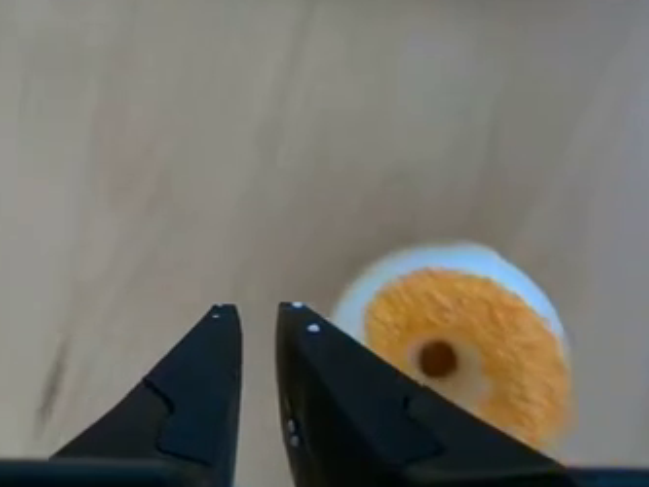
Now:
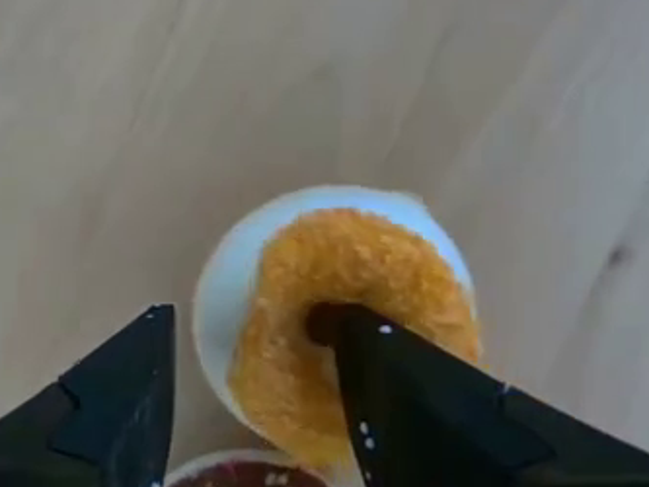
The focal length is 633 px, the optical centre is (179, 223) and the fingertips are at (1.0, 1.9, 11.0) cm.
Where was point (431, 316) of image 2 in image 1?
[513, 339]
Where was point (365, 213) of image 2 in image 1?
[438, 269]
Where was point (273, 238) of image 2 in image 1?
[369, 302]
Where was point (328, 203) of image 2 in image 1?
[408, 266]
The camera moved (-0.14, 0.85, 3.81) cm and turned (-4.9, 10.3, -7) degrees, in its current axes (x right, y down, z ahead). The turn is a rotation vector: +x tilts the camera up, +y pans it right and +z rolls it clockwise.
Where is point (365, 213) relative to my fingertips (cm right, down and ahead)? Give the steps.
Match in image 1: (438, 269)
Lens distortion: small
Corrected for the turn = (438, 269) rotated by (4.9, -10.3, 7) degrees = (309, 236)
Disparity in x = 309 − 365 = -56 px
Pixels from centre = 309 − 179 = 130 px
Depth = (focal length × move right − pixels from centre × move ahead) / disparity = (633 × (-0.14) − 130 × 3.81) / (-56) = (-88.62 − 495.3) / (-56) = -583.92 / (-56) = 10.4 cm
Right of the camera = (x − centre x) × depth / focal length = (365 − 179) × 10.4 / 633 = 3.1 cm
Down from the camera = (y − centre y) × depth / focal length = (213 − 223) × 10.4 / 633 = -0.2 cm
Offset = (right, down, depth) − fingertips = (3.1, -0.2, 10.4) − (1.0, 1.9, 11.0) = (2.1, -2.1, -0.6) cm
Between the fingers? no
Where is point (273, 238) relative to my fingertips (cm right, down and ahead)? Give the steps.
Match in image 1: (369, 302)
Lens distortion: small
Corrected for the turn = (369, 302) rotated by (4.9, -10.3, 7) degrees = (242, 260)
Disparity in x = 242 − 273 = -31 px
Pixels from centre = 242 − 179 = 63 px
Depth = (focal length × move right − pixels from centre × move ahead) / disparity = (633 × (-0.14) − 63 × 3.81) / (-31) = (-88.62 − 240.03) / (-31) = -328.65 / (-31) = 10.6 cm
Right of the camera = (x − centre x) × depth / focal length = (273 − 179) × 10.6 / 633 = 1.6 cm
Down from the camera = (y − centre y) × depth / focal length = (238 − 223) × 10.6 / 633 = 0.3 cm
Offset = (right, down, depth) − fingertips = (1.6, 0.3, 10.6) − (1.0, 1.9, 11.0) = (0.6, -1.6, -0.4) cm
Between the fingers? maybe
